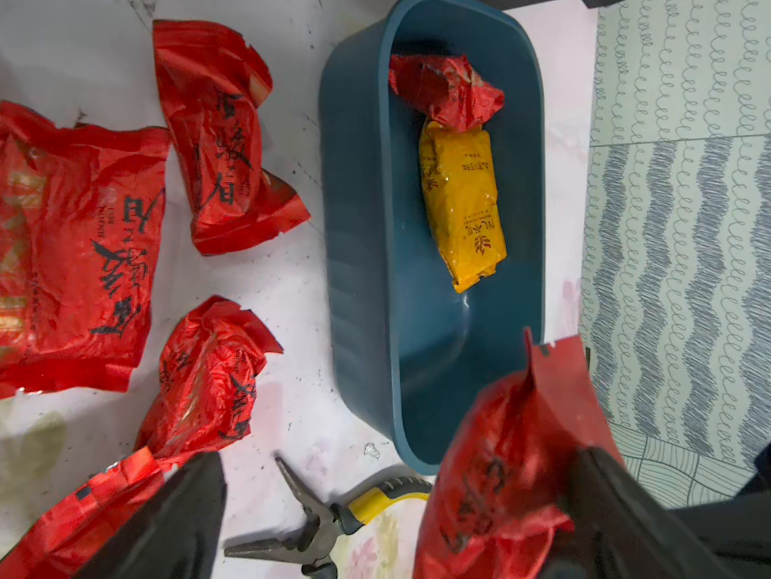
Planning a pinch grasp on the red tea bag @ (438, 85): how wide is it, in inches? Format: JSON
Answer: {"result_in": 1.7}
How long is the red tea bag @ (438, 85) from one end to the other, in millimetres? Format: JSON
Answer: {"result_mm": 67}
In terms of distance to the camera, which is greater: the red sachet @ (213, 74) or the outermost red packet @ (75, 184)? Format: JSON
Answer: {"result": "red sachet"}
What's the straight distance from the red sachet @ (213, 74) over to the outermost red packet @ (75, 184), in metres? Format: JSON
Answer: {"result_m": 0.063}
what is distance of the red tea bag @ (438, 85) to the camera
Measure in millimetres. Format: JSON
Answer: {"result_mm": 259}
